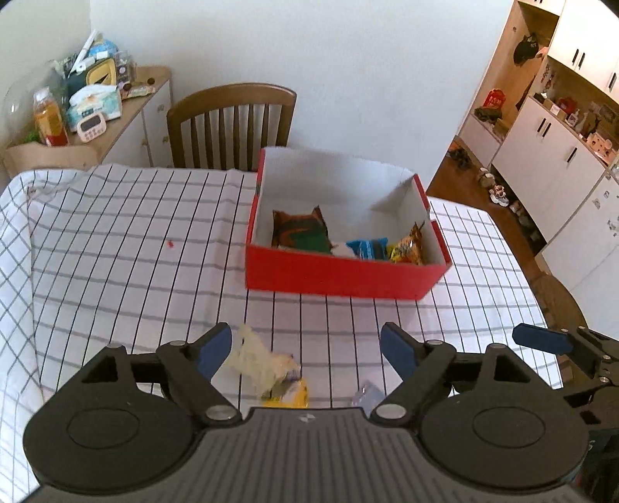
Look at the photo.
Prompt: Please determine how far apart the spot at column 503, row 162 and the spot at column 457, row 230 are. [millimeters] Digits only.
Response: 2207

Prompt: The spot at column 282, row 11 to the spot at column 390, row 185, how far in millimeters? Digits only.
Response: 783

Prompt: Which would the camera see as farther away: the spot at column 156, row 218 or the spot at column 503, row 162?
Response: spot at column 503, row 162

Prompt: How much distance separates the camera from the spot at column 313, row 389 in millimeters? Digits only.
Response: 341

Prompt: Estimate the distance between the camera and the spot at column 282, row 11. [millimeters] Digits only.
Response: 726

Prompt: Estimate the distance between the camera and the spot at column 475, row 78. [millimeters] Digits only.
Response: 923

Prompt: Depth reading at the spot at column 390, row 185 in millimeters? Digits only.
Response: 514

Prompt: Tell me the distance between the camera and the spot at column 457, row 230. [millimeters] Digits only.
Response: 581

